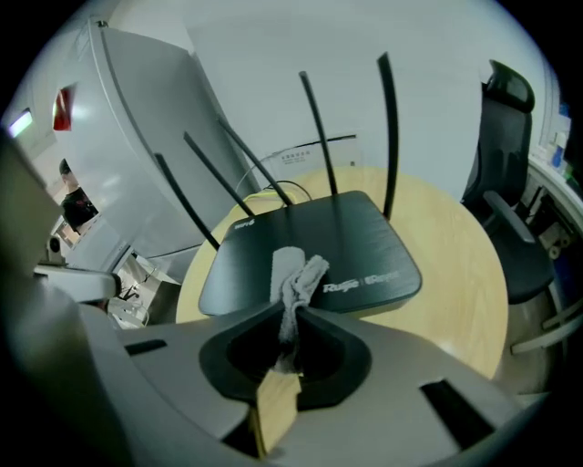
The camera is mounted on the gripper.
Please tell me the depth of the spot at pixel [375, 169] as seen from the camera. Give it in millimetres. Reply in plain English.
Its depth is about 335 millimeters.
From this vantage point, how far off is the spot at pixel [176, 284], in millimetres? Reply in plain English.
Somewhere near 601 millimeters.
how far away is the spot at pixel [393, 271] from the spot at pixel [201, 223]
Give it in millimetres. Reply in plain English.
It's about 262 millimeters.
